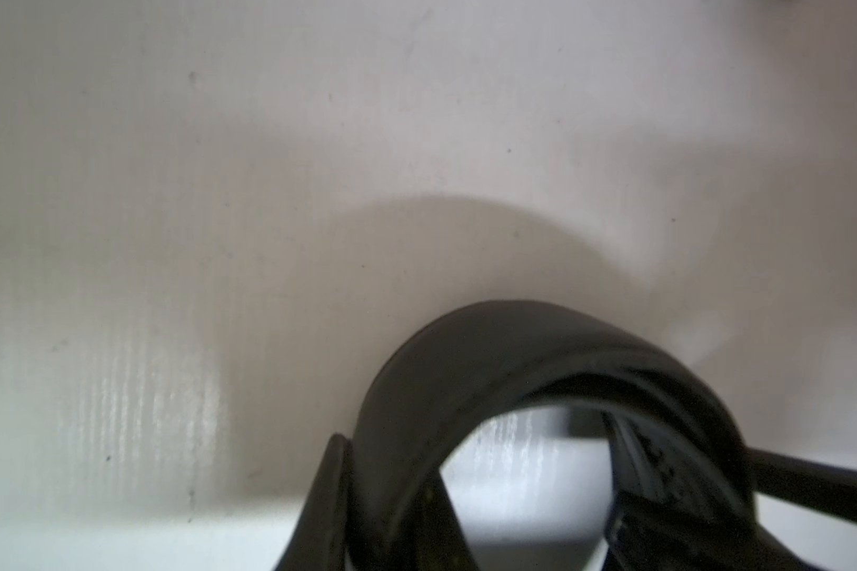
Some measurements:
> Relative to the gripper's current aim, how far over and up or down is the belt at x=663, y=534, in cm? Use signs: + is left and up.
-8.5, -3.0
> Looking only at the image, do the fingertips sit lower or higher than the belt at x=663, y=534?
higher
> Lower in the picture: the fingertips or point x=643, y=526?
point x=643, y=526
